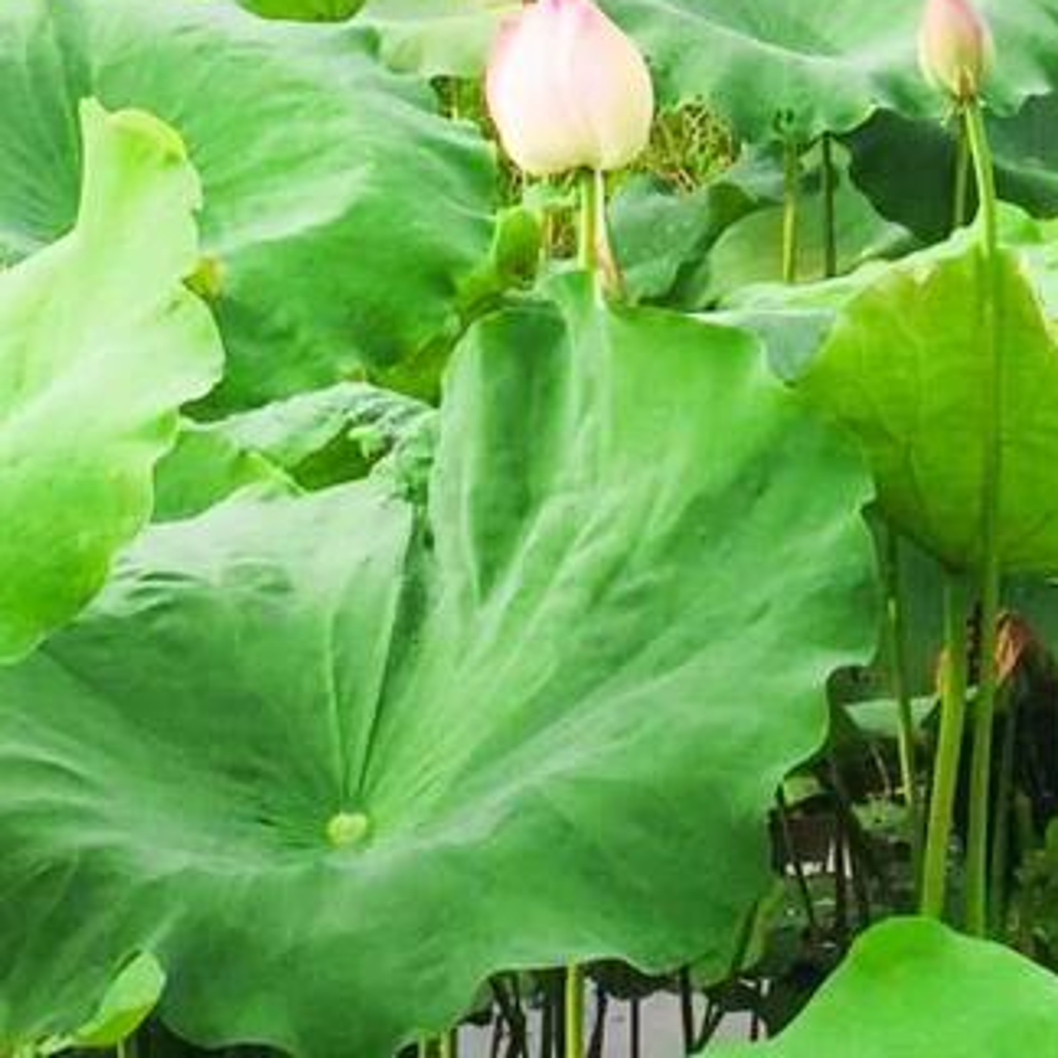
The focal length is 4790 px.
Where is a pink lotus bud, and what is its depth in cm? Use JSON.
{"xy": [566, 86], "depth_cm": 288.0}
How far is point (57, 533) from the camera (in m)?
2.724
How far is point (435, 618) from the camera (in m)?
2.980
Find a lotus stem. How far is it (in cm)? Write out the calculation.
Position in the image: (984, 533)
Edge pixels: (977, 102), (984, 932)
Size in pixels = √((984 - 977)² + (932 - 102)²) = 830 px
Physical size ≈ 53.9 cm
Distance = focal length · physical size / size in pixels = 4790 · 53.9 / 830 = 311.1 cm
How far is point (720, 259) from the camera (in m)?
4.469
